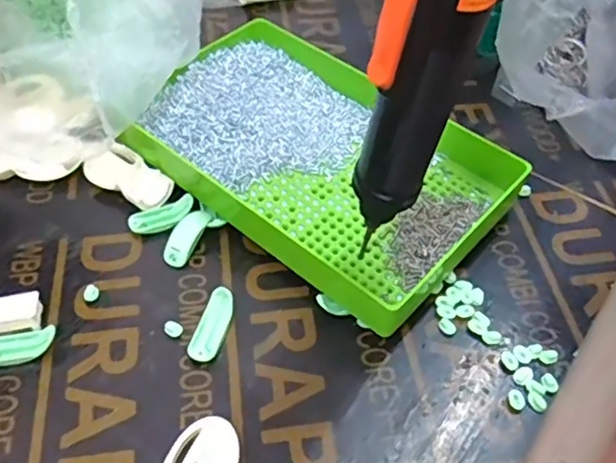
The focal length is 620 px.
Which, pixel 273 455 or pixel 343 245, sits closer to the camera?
pixel 273 455

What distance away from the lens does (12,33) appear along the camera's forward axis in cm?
42.9

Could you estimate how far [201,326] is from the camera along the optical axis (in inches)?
13.64

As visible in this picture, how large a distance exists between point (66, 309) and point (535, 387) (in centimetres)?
26.5

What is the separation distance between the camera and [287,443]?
31.4cm

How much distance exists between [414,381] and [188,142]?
217 mm

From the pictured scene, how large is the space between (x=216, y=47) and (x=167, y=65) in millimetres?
77

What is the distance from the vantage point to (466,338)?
0.352 m

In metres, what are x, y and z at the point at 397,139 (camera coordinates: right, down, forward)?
(0.040, -0.041, 0.277)

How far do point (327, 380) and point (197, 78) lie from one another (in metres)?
0.237

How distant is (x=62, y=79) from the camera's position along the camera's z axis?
436 mm

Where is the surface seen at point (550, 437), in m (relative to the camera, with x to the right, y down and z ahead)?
(0.123, 0.104, 0.310)

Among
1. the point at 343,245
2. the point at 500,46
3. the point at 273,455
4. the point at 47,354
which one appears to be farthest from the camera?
the point at 500,46

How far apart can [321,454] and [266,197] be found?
0.167m

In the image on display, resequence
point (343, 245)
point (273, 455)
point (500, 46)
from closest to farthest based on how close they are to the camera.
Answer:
point (273, 455)
point (343, 245)
point (500, 46)

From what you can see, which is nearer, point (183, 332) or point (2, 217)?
point (183, 332)

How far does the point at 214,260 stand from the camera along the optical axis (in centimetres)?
38.7

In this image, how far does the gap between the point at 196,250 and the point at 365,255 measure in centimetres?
10.5

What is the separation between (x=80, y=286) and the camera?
371mm

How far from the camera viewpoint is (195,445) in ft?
0.996

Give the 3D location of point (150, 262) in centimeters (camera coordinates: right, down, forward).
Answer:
(-9.6, 1.9, 38.4)

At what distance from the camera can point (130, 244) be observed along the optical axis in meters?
0.394

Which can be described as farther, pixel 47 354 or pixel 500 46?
pixel 500 46
